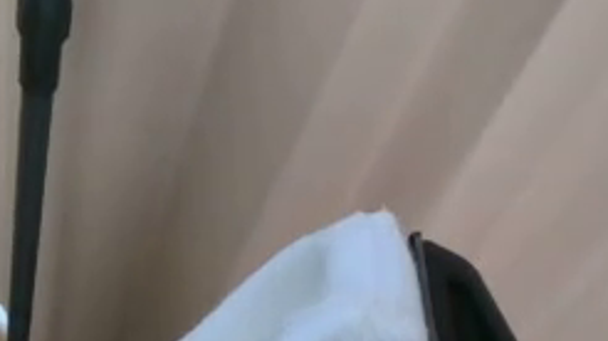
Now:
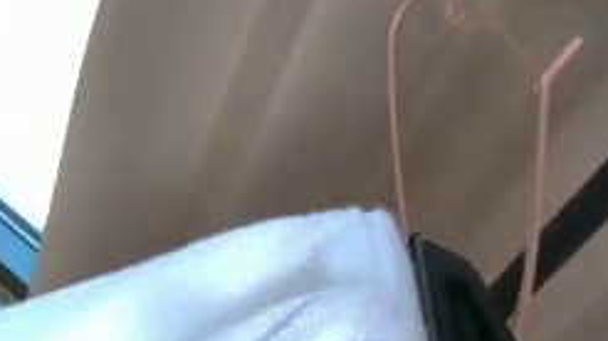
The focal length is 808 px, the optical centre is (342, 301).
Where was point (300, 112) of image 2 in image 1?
out of view
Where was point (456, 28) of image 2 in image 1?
out of view
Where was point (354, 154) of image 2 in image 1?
out of view
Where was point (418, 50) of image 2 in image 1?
out of view
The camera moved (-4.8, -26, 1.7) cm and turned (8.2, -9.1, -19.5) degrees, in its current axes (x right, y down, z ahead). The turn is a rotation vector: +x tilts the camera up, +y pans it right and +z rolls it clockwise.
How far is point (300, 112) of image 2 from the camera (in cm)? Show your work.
Same point in image 1: out of view, so can't triangulate
Depth by eye ≈ 65.6 cm
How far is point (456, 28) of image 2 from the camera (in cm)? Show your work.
Same point in image 1: out of view, so can't triangulate
Depth by eye ≈ 55.2 cm
